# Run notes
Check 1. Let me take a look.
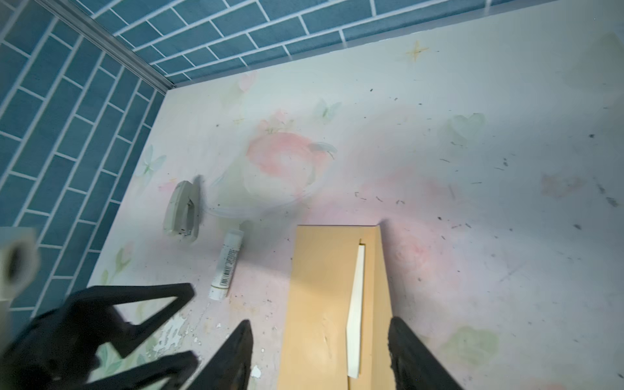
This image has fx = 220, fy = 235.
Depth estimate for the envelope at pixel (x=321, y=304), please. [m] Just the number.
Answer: 0.270
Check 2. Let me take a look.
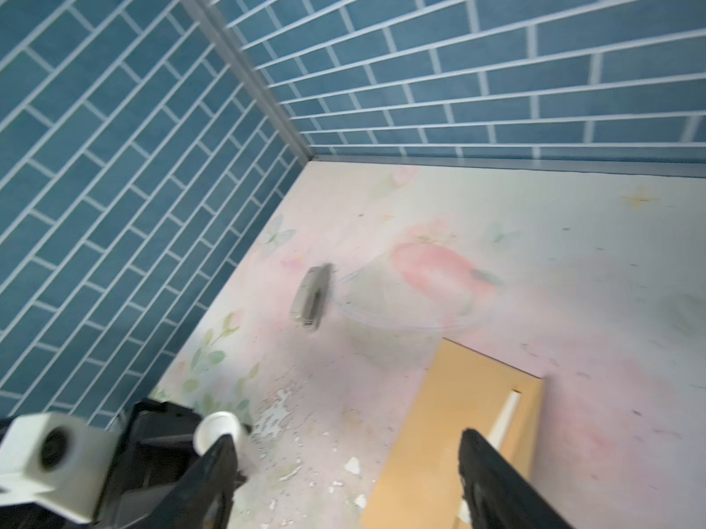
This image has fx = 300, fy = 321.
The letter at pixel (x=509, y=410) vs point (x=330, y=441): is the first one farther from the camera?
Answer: No.
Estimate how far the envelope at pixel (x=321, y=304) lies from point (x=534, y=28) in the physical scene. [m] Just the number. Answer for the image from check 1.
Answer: 0.400
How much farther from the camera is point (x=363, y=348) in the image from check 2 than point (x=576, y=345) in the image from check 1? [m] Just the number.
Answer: 0.258
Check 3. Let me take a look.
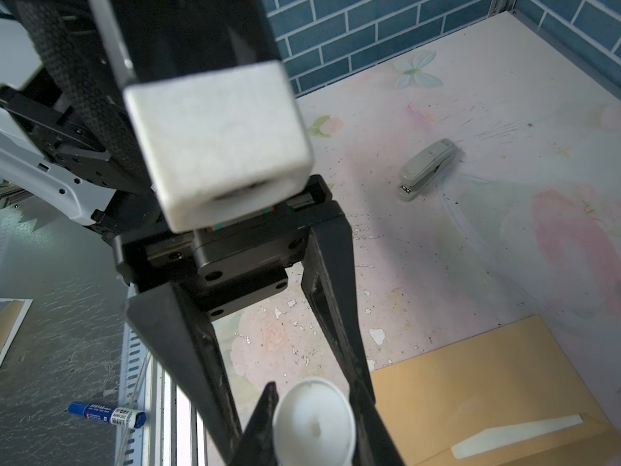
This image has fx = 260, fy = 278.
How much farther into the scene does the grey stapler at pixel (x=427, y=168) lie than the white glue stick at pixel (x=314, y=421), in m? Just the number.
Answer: 0.315
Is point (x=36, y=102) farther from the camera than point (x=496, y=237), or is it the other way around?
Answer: point (x=496, y=237)
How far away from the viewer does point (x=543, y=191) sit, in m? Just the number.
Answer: 0.378
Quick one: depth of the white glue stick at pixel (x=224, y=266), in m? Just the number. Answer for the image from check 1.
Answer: 0.323
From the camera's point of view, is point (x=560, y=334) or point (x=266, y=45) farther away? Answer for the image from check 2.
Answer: point (x=266, y=45)
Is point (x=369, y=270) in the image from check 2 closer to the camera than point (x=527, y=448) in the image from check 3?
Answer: No.
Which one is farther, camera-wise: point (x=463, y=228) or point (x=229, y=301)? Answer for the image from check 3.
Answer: point (x=463, y=228)
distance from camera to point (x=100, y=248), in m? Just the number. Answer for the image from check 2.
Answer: 0.559
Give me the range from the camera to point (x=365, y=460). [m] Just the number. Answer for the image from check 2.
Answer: 0.356
